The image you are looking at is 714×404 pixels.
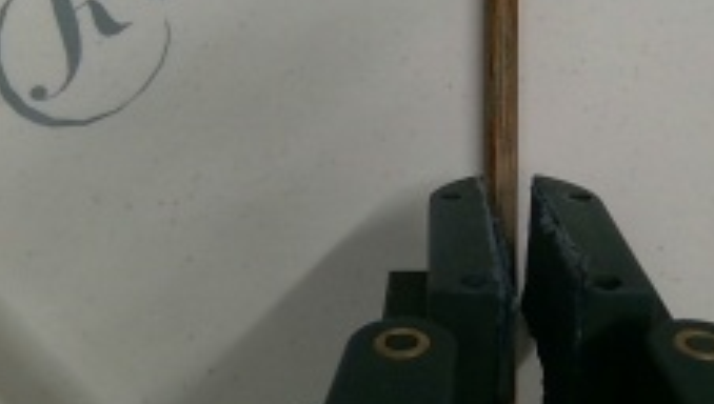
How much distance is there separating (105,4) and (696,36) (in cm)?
11.4

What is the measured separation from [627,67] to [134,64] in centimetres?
9.2

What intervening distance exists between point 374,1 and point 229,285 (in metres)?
0.060

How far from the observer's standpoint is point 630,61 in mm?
128

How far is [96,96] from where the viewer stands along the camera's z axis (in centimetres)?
12.6

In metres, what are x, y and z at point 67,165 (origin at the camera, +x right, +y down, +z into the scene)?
(-0.048, -0.006, 0.122)

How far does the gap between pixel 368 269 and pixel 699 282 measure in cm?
5.9

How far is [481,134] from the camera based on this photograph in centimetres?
12.4

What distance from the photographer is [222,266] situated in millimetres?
117

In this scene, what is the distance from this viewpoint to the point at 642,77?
0.127 meters

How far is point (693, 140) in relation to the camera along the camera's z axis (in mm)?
123

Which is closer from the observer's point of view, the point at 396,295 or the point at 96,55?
the point at 396,295

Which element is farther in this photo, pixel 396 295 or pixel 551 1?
pixel 551 1

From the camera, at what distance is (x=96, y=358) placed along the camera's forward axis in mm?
112

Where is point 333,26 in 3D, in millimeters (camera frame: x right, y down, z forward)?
(-4, -33, 131)

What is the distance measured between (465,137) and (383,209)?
0.80 inches

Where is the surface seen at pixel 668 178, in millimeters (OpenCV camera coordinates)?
(58, -4, 121)

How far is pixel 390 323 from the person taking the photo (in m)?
0.073

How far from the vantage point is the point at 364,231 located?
0.119m
